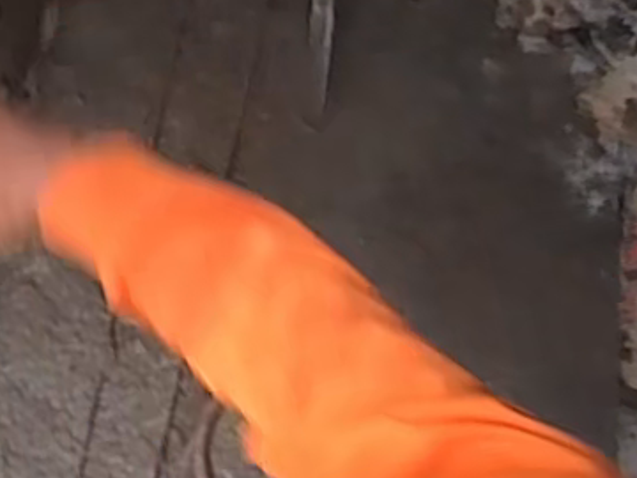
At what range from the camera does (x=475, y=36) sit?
5.075 feet

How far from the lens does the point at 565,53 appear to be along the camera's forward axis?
5.041 ft

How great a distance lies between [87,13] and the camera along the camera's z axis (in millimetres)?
1511

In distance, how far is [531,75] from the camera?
1532 millimetres

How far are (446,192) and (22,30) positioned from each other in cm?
62.9

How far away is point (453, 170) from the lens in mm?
1523

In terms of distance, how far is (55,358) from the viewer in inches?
52.45

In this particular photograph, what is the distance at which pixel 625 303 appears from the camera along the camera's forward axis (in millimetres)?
1433

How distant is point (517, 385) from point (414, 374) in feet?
3.629

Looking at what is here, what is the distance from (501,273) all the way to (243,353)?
1.087 meters

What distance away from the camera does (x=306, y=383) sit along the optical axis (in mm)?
436

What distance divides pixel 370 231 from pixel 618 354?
0.407 meters

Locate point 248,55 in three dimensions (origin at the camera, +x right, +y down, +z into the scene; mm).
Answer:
(-103, -263, 1525)

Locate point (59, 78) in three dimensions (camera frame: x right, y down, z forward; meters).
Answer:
(-0.354, -0.217, 1.419)

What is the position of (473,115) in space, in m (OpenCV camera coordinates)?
(0.223, -0.176, 1.539)

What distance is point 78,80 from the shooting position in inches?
55.56

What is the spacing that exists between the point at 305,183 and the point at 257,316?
3.666 feet

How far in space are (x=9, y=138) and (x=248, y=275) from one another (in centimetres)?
13.3
